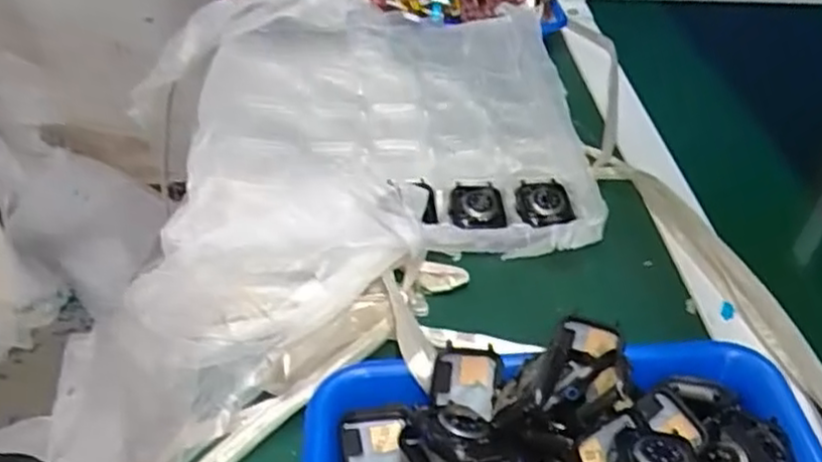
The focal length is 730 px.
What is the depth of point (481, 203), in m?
0.516
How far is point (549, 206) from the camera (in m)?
0.526
